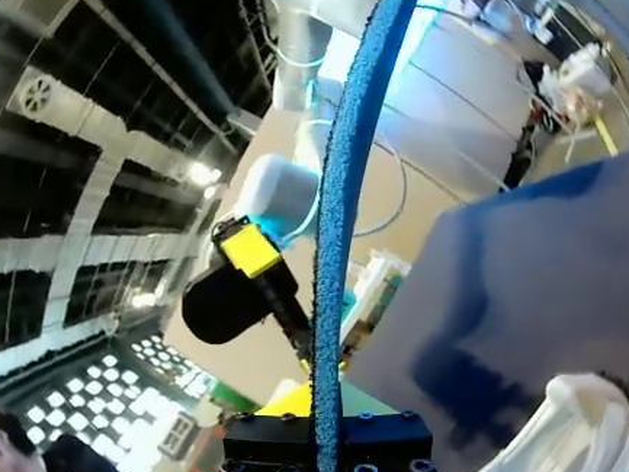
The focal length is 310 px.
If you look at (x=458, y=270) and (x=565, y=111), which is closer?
(x=458, y=270)

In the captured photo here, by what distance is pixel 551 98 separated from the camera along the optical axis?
158.0cm

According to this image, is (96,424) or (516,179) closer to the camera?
(516,179)

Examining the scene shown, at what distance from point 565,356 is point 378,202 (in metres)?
1.936

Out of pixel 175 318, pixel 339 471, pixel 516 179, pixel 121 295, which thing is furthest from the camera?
pixel 121 295

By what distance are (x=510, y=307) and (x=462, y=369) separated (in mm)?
126

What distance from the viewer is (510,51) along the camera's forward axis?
2.000m

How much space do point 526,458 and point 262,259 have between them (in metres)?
0.258

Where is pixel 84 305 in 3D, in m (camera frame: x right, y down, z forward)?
(-5.752, 1.554, 5.942)

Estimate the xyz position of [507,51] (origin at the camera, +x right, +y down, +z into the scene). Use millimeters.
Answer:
(1716, -1756, 2026)

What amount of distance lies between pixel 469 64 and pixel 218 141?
6217mm

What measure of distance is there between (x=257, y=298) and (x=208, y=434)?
11.672 feet

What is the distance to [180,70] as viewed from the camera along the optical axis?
5053 millimetres

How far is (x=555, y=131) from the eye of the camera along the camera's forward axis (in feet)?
5.713

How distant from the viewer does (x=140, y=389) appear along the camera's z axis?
6161mm

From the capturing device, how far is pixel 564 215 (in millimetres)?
364

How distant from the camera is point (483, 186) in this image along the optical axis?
2130 millimetres

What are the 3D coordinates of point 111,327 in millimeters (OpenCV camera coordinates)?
(-5572, 2318, 6749)

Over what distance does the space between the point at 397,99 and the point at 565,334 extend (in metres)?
2.223

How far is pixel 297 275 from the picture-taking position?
235.8cm

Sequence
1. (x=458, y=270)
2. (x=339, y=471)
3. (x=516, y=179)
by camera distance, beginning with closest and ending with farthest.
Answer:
(x=339, y=471), (x=458, y=270), (x=516, y=179)

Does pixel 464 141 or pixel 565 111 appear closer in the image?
pixel 565 111

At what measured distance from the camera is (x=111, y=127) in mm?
4313
